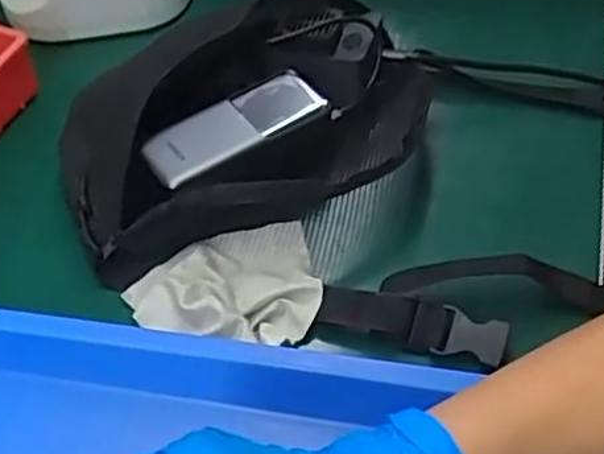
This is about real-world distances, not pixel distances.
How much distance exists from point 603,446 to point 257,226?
0.263 metres

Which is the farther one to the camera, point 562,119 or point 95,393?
point 562,119

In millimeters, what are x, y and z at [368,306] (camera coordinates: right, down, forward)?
(39, 47, 473)

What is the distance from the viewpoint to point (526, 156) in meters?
0.593

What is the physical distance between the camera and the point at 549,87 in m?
0.622

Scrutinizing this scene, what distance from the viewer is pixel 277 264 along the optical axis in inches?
20.01

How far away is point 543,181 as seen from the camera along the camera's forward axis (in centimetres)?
56.8

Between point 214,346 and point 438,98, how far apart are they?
0.295 metres

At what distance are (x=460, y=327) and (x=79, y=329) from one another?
0.719 feet

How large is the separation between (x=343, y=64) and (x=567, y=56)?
38.4 cm

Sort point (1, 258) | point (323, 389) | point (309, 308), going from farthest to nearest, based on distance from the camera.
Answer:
1. point (1, 258)
2. point (309, 308)
3. point (323, 389)

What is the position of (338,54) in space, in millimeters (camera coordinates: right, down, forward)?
(25, -122, 576)

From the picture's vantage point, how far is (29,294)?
67.8 cm

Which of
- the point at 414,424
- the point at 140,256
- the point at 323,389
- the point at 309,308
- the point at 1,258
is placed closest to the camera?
the point at 414,424

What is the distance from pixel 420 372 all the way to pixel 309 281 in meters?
0.097

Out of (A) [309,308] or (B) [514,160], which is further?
(B) [514,160]

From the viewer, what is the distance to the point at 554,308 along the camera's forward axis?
493mm

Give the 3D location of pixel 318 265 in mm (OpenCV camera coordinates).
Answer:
(11, 25, 515)

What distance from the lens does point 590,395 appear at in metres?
0.350

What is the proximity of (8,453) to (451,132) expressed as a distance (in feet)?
1.290

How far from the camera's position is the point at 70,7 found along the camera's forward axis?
66.1 centimetres

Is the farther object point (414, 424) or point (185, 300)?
point (185, 300)

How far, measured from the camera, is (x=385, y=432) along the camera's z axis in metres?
0.335
